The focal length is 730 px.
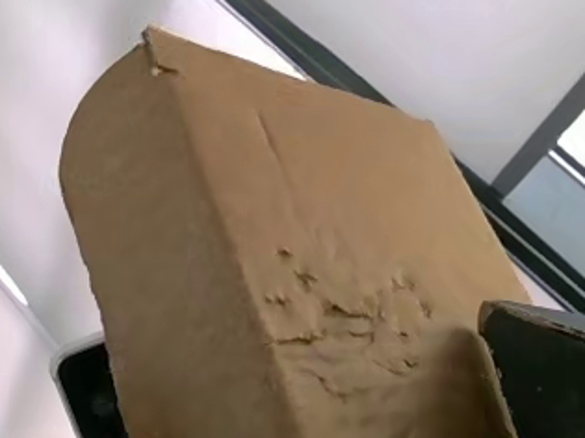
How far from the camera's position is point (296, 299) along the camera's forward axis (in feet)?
0.285

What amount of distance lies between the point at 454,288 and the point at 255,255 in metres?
0.043

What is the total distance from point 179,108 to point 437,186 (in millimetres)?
61

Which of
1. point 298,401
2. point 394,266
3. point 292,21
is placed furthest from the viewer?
point 292,21

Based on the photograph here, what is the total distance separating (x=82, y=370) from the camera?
0.242 meters

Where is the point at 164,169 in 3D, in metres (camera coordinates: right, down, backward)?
(-0.017, -0.006, -0.094)

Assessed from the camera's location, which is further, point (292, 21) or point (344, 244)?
point (292, 21)

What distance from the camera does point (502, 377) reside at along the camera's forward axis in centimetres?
10.0

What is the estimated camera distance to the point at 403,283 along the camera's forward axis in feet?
0.352

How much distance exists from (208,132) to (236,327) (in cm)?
2.8

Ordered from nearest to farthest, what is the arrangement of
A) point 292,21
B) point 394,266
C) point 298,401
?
point 298,401 < point 394,266 < point 292,21

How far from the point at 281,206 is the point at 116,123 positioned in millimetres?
27

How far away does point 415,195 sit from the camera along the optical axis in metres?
0.130

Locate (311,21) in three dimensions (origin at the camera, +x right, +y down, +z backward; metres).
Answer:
(0.021, -0.243, -0.939)

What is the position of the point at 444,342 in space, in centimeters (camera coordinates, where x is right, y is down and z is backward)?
(2.1, 1.7, -10.4)

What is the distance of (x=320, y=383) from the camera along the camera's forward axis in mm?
81

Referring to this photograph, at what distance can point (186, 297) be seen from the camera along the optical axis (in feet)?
0.284

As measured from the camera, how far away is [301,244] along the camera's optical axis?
0.095 m

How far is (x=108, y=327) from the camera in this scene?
9.4cm

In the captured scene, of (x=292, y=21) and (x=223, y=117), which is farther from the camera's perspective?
(x=292, y=21)

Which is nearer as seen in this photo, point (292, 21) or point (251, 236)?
point (251, 236)

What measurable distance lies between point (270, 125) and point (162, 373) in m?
0.040

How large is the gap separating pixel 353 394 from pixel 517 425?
2.5 cm
